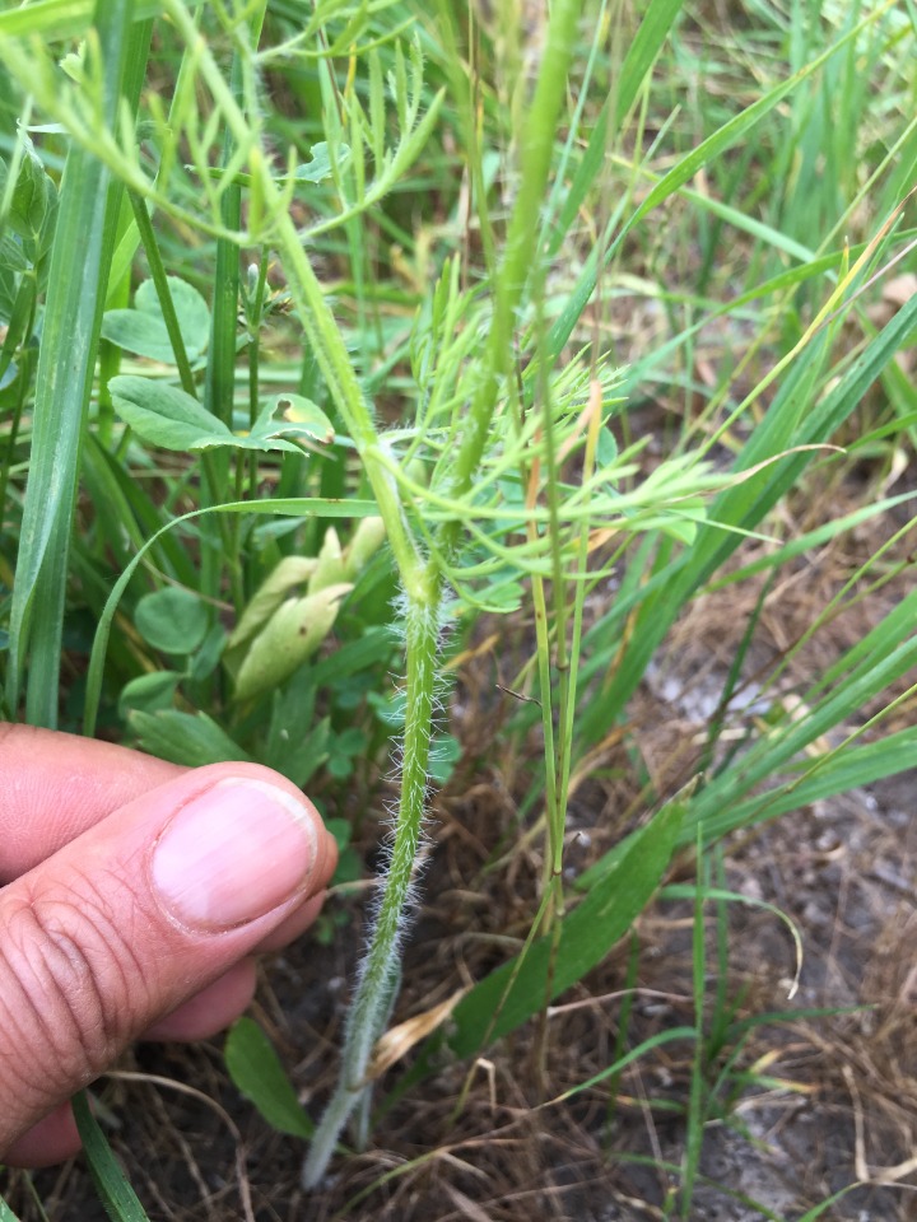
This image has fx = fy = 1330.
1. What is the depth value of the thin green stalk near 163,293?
~159 millimetres.
